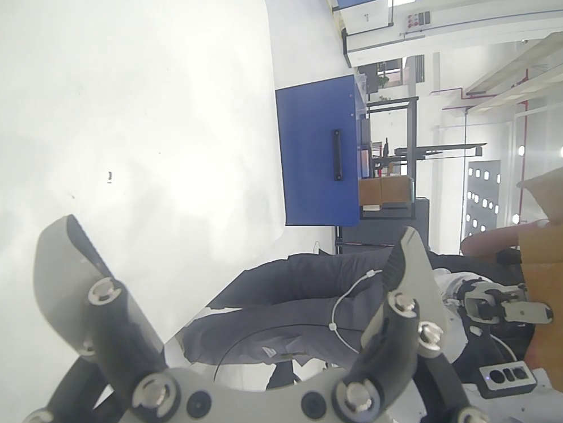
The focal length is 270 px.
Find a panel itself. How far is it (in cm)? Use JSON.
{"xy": [314, 110], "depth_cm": 72.1}
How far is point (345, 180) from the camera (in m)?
0.75
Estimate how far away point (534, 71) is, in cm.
498.6
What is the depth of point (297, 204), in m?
0.77
